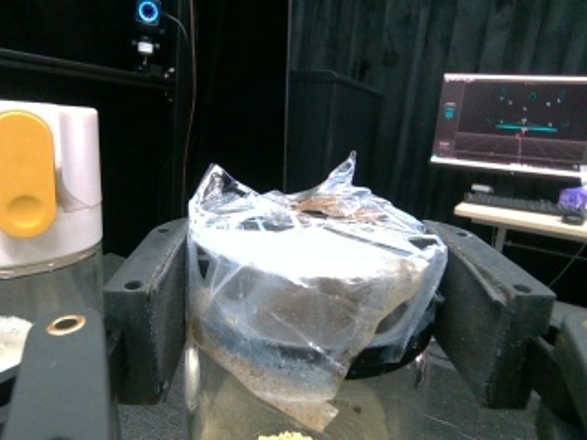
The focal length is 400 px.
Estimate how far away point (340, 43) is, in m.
2.050
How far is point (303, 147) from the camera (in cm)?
149.3
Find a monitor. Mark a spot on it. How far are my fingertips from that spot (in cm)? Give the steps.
Where the fingertips would meet: pixel (304, 250), depth ≈ 11.2 cm
Monitor: pixel (531, 123), depth ≈ 143.9 cm
Ahead = object depth - fingertip depth = 143.9 - 11.2 = 132.7 cm
Right of the fingertips ≈ 93.4 cm
Down from the fingertips ≈ -36.3 cm
Distance = √(ahead² + right² + down²) = √(132.7² + 93.4² + (-36.3)²) = 166.3 cm
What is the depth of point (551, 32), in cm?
156.8
